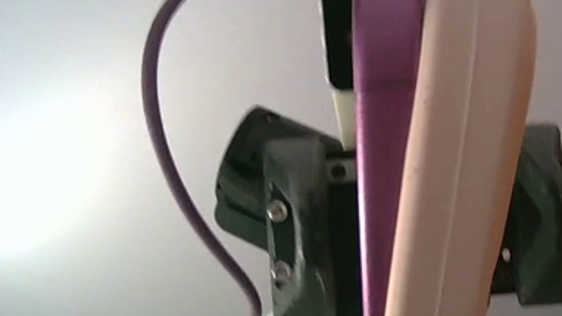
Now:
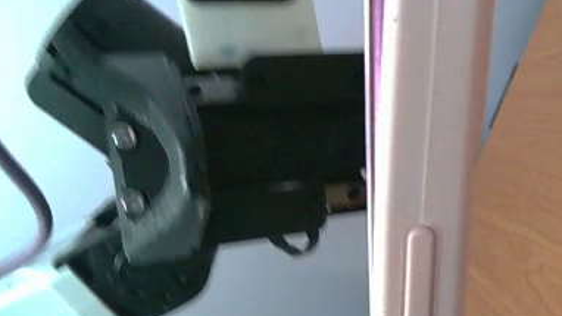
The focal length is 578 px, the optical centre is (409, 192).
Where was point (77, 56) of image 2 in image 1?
moved
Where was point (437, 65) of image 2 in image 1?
moved
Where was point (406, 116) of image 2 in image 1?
moved
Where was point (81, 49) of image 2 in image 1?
moved
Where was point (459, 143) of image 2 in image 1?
moved
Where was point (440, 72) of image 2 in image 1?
moved
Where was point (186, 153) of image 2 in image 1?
moved
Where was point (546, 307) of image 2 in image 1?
out of view
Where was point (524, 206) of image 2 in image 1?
out of view
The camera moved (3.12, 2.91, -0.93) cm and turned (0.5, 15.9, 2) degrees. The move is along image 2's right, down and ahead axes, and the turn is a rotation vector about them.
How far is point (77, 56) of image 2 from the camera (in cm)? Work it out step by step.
Match in image 1: it moved, so can't triangulate
Depth ≈ 24.5 cm
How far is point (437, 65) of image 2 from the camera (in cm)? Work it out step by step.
Match in image 1: it moved, so can't triangulate
Depth ≈ 6.6 cm
